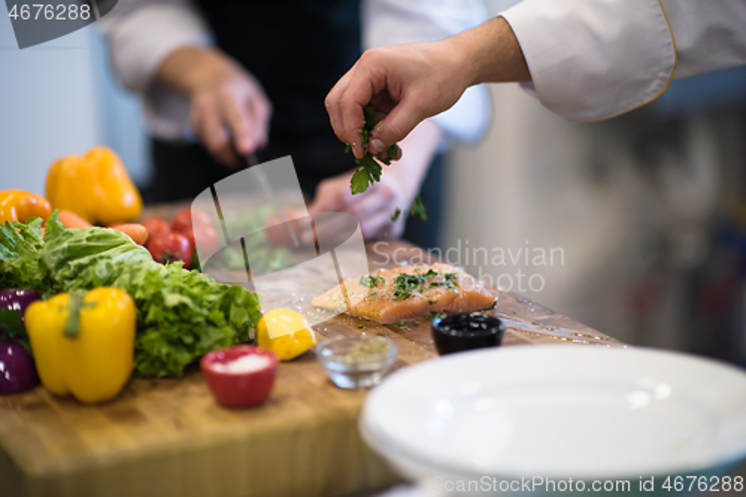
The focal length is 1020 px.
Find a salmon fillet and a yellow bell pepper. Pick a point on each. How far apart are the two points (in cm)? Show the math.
Salmon fillet: at (408, 294), depth ~ 100.8 cm
Yellow bell pepper: at (84, 342), depth ~ 77.7 cm
Offset in the image plane ~ 25.7 cm
Depth offset = 100.8 - 77.7 = 23.1 cm
Distance = sqrt(offset in the image plane**2 + depth offset**2) = sqrt(25.7**2 + 23.1**2) = 34.6 cm
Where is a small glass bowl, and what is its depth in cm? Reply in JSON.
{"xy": [357, 366], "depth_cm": 79.3}
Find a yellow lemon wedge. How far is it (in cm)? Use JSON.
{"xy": [285, 333], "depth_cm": 86.0}
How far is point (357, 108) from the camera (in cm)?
92.7
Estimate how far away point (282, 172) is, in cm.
127.8
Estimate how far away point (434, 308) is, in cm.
101.0
